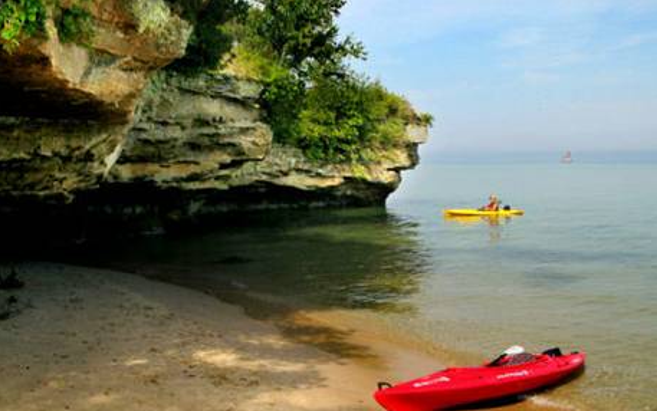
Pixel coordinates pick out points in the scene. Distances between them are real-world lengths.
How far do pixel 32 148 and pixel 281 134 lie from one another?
24613mm

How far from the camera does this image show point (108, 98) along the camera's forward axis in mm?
15332

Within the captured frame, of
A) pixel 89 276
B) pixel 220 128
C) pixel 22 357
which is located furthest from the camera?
pixel 220 128

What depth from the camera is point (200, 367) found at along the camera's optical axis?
10.9 meters

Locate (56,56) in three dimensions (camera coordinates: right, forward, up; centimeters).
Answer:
(-580, 1251, 318)

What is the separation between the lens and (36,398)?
852cm

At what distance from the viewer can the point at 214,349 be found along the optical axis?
1216 cm

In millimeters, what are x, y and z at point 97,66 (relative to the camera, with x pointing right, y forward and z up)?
(-5663, 14396, 3396)

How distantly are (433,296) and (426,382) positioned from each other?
29.6 feet

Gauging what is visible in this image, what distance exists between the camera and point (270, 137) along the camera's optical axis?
32.4m

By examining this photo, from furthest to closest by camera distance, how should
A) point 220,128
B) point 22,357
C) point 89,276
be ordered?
point 220,128 → point 89,276 → point 22,357

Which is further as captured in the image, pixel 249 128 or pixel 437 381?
pixel 249 128

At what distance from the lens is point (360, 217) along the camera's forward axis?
1676 inches

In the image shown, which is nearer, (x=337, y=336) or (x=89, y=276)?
(x=337, y=336)

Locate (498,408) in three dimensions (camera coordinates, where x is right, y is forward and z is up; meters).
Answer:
(2.95, 10.80, -3.55)

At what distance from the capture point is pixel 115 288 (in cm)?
1635

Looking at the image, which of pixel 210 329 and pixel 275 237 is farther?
pixel 275 237

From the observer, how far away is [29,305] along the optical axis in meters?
13.4

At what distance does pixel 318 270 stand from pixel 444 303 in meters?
6.01

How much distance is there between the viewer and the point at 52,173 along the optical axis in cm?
1803

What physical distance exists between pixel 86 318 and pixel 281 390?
5530 millimetres

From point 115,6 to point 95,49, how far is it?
1.15 meters

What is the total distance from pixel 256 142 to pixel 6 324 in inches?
786
